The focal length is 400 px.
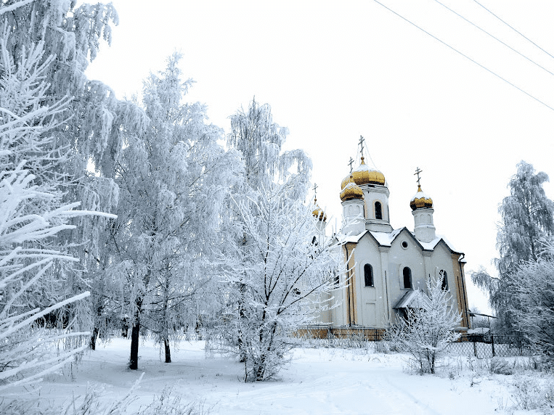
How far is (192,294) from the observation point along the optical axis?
30.3 feet

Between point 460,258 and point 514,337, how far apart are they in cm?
1496

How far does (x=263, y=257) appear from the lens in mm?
8383

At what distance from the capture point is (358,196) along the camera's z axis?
29318 mm

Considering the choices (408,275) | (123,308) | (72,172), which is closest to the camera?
(72,172)

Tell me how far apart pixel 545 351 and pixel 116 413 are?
11.7 m

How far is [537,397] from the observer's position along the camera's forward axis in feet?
21.0

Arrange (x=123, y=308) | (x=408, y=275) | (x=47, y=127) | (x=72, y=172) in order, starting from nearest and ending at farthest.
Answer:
(x=47, y=127) < (x=72, y=172) < (x=123, y=308) < (x=408, y=275)

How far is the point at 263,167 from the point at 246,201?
2.44 m

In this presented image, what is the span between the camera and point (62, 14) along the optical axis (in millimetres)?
6298

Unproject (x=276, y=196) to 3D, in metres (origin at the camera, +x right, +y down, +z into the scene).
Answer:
(-0.02, -0.24, 8.71)

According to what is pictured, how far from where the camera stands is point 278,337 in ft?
27.1

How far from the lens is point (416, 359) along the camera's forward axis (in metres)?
10.1

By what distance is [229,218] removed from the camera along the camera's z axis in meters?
10.8

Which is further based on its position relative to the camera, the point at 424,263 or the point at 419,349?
the point at 424,263

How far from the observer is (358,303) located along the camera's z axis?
2560cm

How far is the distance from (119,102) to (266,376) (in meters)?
6.20

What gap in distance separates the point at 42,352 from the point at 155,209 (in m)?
7.41

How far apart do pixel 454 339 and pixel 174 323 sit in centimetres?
687

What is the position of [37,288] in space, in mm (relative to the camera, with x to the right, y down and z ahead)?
(-3460, 1169, 5806)

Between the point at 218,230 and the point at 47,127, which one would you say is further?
the point at 218,230

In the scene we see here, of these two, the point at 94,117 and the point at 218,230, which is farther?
the point at 218,230

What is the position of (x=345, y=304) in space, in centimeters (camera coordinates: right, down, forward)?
(428, 608, 2522)
